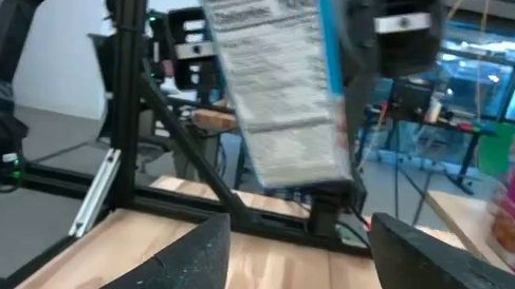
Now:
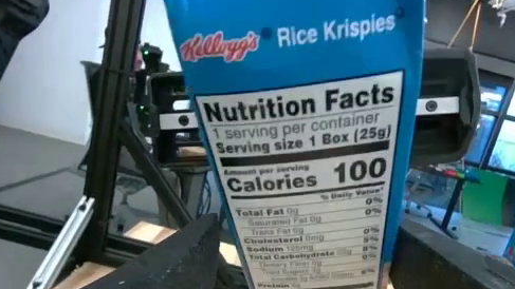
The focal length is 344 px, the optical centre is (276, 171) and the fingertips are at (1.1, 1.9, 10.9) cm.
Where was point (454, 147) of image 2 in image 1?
[423, 61]
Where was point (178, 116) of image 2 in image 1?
[192, 46]
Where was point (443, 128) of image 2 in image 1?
[415, 45]
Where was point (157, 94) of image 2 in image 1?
[173, 28]
